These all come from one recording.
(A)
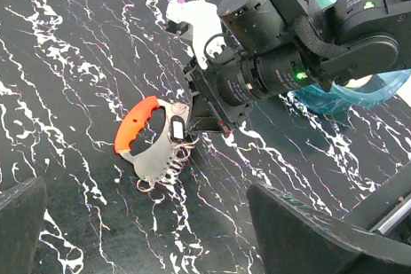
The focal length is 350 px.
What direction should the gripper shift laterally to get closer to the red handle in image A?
Left.
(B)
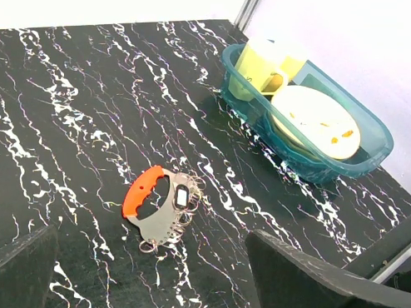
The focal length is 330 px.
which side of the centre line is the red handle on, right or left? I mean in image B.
Left.
